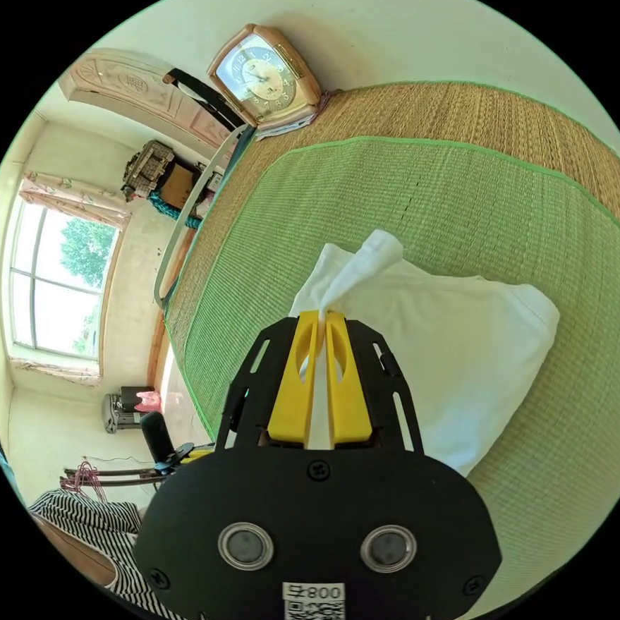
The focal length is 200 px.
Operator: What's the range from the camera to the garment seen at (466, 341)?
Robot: roughly 6.8 in
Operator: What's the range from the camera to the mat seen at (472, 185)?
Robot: roughly 7.4 in
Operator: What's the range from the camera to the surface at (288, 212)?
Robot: roughly 16.2 in
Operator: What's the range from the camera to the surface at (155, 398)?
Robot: roughly 103.1 in
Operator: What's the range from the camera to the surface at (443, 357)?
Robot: roughly 7.4 in
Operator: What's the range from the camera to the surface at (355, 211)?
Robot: roughly 12.0 in
